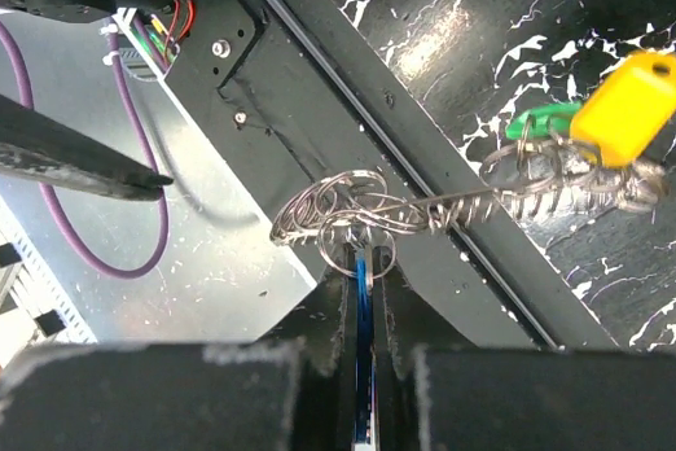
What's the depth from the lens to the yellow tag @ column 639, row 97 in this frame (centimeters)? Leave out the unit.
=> 15.4
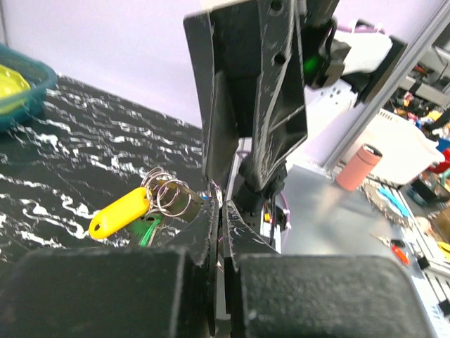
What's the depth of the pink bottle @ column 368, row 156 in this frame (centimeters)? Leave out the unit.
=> 74.4
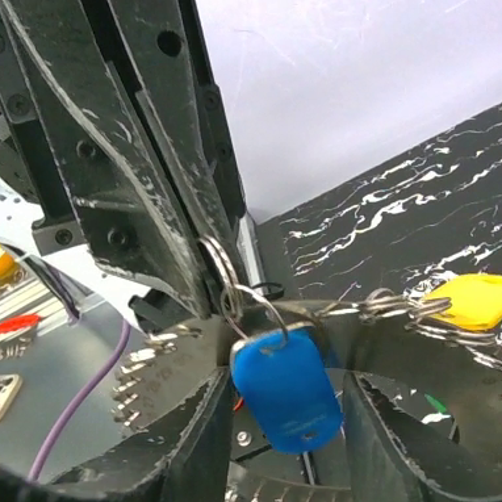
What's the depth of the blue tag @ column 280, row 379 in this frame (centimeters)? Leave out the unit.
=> 12.7
